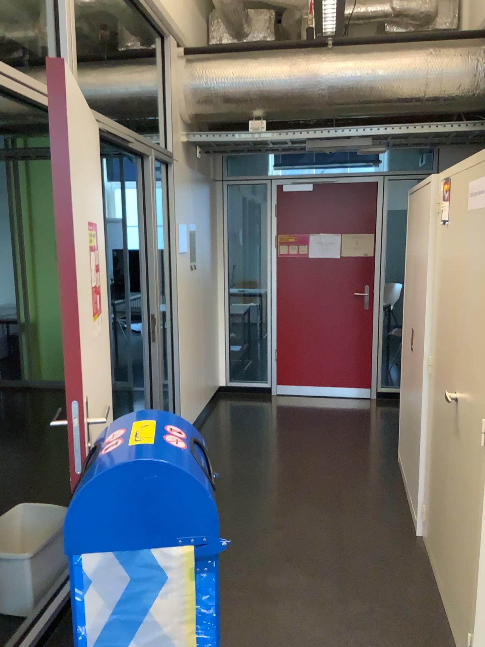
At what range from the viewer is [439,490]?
2.41 m

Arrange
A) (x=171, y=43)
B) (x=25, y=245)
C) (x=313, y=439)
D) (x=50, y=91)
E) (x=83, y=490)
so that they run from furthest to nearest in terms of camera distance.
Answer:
(x=313, y=439) > (x=171, y=43) > (x=25, y=245) > (x=50, y=91) > (x=83, y=490)

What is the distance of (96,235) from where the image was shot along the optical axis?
82.6 inches

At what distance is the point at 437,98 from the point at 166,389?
2.79 metres

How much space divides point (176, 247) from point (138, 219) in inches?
21.7

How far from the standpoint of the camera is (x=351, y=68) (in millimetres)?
3678

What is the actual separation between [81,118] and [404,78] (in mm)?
2565

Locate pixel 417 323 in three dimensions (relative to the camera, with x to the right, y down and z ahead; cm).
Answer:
(106, 4, 326)

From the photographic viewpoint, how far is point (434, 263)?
250 cm

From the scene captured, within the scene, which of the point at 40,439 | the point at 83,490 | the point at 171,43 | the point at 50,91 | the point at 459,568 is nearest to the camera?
the point at 83,490

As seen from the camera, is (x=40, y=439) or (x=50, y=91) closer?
(x=50, y=91)

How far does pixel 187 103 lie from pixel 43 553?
3.09m

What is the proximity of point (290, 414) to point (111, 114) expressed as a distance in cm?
294

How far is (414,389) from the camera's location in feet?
10.7

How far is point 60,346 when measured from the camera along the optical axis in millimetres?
1586

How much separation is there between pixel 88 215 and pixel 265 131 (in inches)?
99.8

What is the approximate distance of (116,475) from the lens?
1.29 meters

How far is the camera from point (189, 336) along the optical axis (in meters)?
4.23

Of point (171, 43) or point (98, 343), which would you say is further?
point (171, 43)

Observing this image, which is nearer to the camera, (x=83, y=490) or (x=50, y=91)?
(x=83, y=490)

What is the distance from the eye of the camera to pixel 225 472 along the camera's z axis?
3.65m

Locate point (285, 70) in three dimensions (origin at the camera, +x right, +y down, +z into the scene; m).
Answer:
(0.31, -1.71, 3.76)

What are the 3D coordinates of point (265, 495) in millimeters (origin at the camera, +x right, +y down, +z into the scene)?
(147, 1106, 3342)
